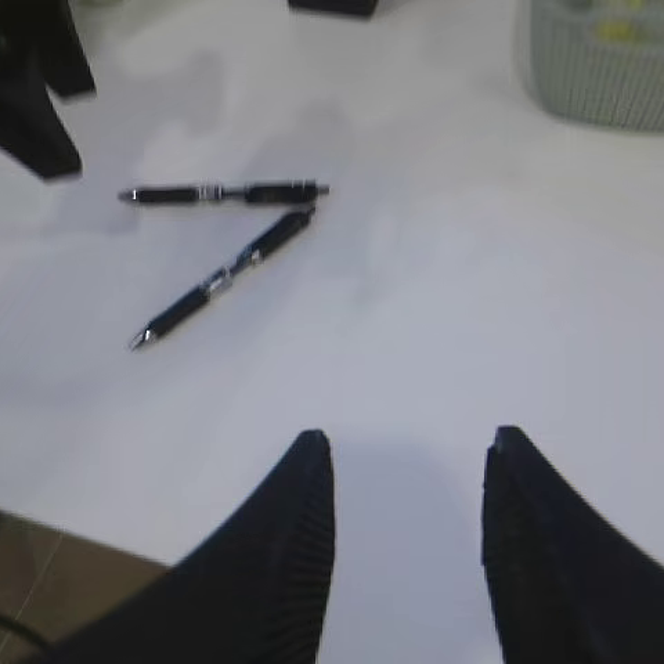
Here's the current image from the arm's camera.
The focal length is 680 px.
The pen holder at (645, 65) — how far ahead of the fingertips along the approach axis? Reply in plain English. The along-axis distance from the fingertips to the pen holder at (645, 65) works out to 35.5 centimetres.
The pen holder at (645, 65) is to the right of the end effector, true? Yes
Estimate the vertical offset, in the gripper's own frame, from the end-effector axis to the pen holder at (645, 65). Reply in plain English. The TCP, moving up or down in gripper coordinates to center on the pen holder at (645, 65), needs to go 3.2 centimetres up.
